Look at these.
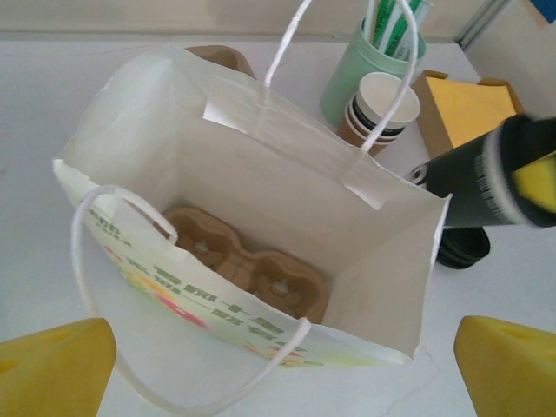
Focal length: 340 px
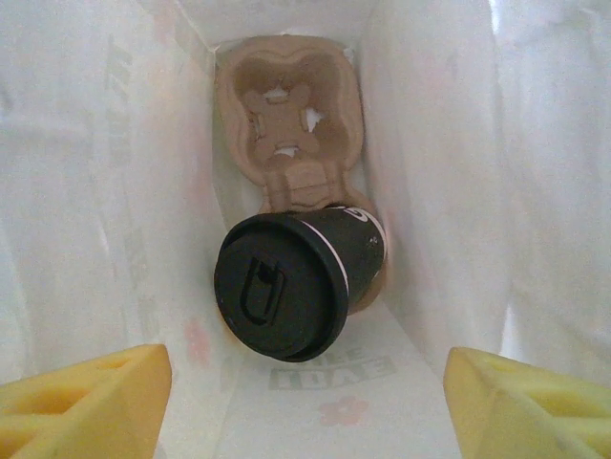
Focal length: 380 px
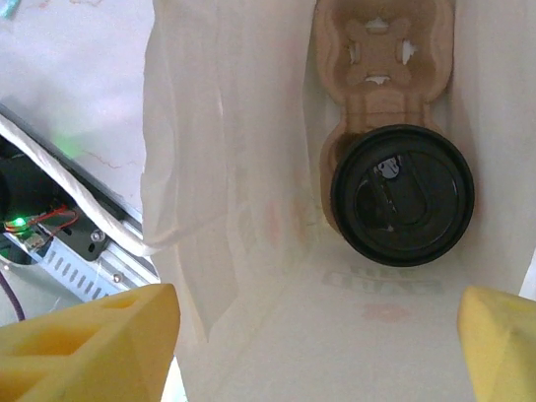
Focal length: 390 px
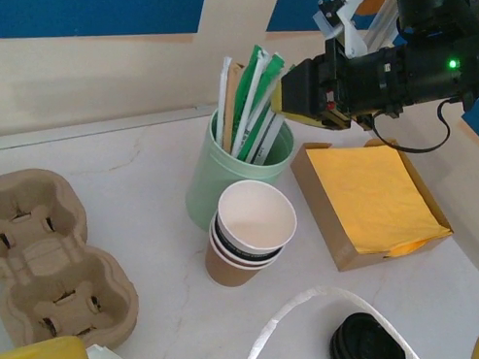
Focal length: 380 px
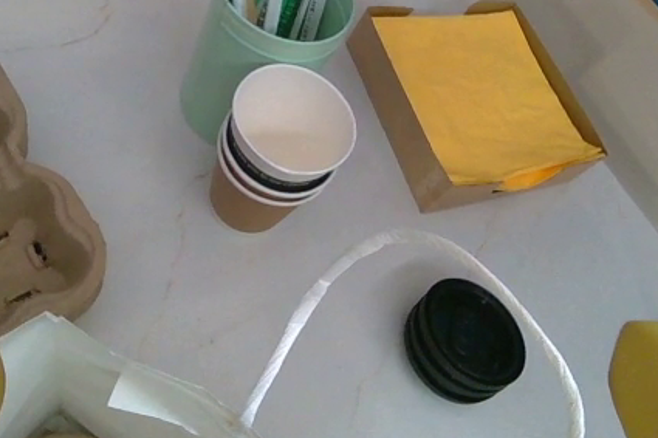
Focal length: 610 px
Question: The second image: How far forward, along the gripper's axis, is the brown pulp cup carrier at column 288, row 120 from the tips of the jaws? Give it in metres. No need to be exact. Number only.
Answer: 0.23

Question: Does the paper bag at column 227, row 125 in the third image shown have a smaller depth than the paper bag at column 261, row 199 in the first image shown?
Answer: Yes.

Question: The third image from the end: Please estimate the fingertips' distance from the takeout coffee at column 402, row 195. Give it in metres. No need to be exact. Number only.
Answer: 0.14

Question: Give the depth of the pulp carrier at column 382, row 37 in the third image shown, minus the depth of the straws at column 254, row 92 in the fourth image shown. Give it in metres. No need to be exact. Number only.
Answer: -0.10

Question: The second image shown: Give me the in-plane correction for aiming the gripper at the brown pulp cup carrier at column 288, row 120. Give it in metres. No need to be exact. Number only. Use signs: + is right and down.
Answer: [-0.02, -0.02]

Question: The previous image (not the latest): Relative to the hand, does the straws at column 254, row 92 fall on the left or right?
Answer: left

